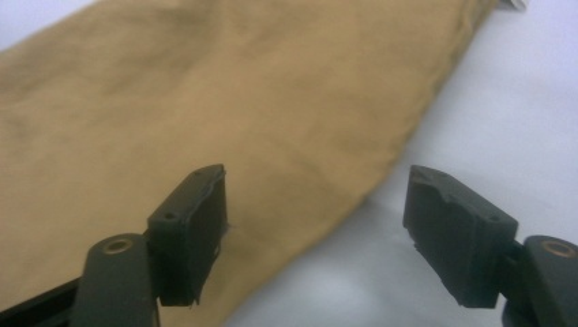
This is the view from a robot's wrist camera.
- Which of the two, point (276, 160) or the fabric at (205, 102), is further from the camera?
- the fabric at (205, 102)
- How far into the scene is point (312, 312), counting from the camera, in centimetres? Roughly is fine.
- 11 cm
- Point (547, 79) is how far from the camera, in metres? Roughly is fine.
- 0.14 m
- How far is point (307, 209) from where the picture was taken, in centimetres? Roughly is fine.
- 11 cm
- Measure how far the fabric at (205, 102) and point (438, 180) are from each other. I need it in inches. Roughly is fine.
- 4 in
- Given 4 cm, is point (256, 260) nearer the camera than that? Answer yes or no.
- no
